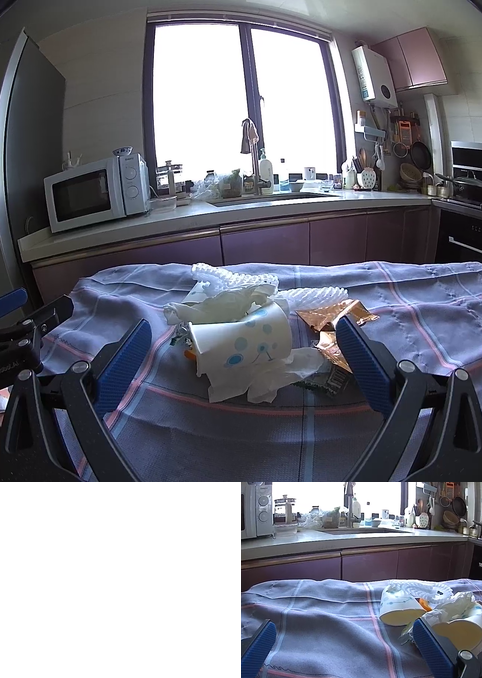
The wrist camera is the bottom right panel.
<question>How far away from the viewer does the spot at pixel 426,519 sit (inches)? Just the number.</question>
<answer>66</answer>
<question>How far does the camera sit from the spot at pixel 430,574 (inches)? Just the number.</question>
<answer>46</answer>
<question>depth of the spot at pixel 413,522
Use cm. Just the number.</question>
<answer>171</answer>
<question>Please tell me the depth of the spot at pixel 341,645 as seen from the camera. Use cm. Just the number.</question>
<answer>25</answer>
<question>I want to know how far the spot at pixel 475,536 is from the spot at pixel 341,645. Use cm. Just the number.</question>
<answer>200</answer>
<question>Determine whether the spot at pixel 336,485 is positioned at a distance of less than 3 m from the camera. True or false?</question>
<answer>True</answer>
